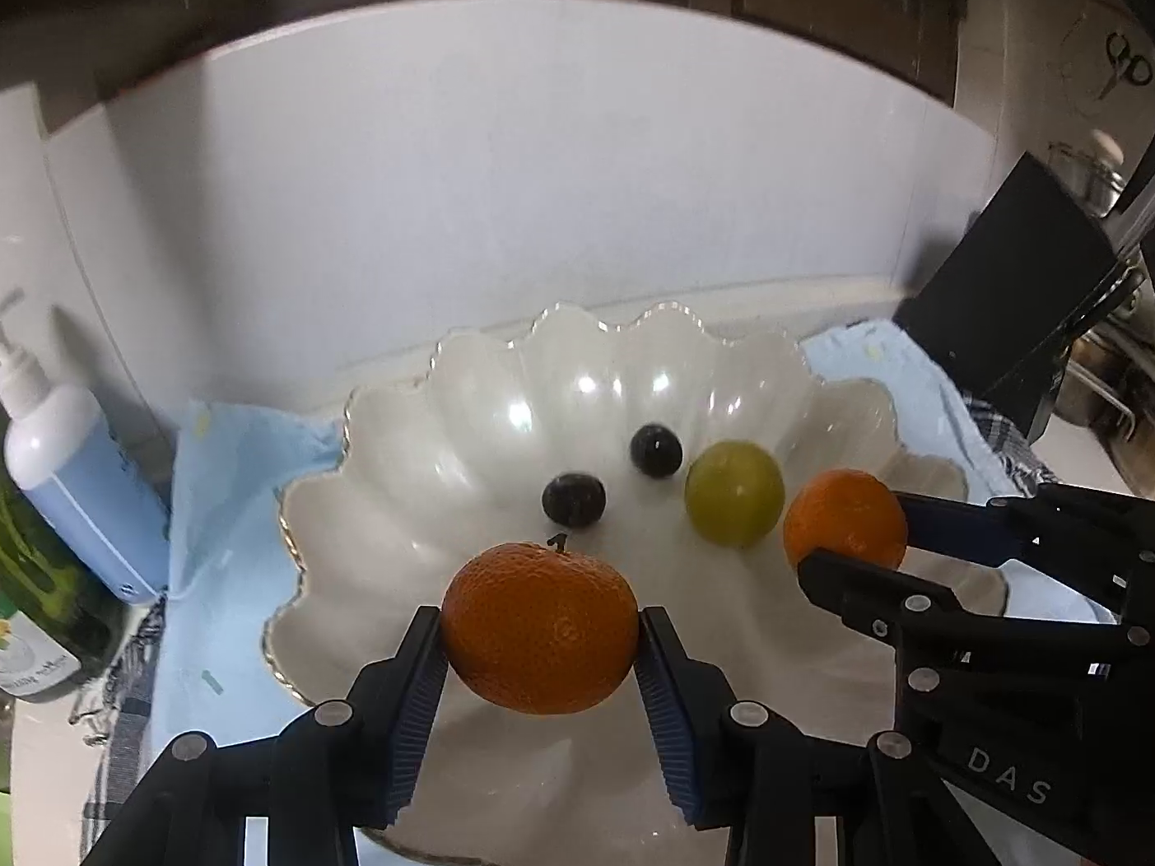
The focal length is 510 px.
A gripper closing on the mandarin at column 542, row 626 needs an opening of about 44 millimetres.
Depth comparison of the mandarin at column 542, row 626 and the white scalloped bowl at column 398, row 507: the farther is the white scalloped bowl.
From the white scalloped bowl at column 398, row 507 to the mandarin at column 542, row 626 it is 142 millimetres.
